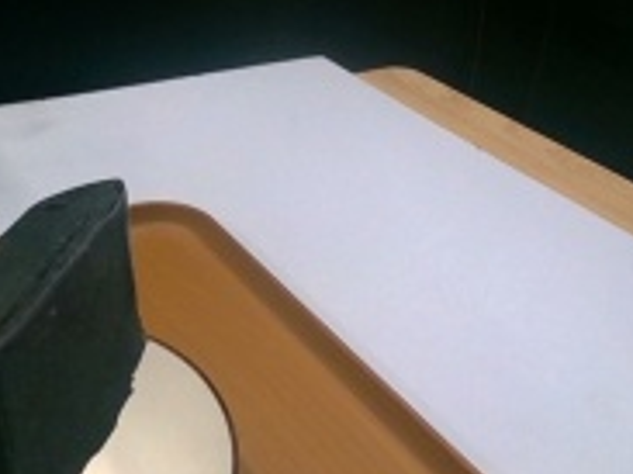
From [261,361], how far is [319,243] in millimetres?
103

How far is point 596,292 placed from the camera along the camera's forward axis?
0.400 meters

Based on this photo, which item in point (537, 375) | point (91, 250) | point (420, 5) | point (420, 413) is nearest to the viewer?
point (91, 250)

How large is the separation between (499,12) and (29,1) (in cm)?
94.3

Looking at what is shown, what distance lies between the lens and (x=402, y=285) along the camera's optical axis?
1.289 feet

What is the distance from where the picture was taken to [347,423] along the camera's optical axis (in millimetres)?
307

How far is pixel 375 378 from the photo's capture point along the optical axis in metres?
0.312

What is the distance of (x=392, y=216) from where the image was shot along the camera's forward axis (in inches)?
17.67

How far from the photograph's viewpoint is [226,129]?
0.528 metres

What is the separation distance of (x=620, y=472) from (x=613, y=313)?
4.18 inches

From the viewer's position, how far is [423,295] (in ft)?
1.268

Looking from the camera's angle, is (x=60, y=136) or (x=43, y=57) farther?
(x=43, y=57)

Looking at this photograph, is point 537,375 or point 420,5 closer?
point 537,375

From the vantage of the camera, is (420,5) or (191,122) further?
(420,5)

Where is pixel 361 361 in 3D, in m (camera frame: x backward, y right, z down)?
(-0.321, 0.019, 0.052)

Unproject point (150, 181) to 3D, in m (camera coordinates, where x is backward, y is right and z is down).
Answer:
(-0.458, -0.100, -0.034)

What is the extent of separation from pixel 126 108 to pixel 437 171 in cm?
22.7

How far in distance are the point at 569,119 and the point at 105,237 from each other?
1.624m

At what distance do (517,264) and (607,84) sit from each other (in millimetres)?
1252

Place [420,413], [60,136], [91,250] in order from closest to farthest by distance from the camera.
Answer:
[91,250], [420,413], [60,136]

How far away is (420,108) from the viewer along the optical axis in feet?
2.078

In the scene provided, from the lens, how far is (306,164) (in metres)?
0.495

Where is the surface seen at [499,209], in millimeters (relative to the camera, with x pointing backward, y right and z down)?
(-467, 115, -18)
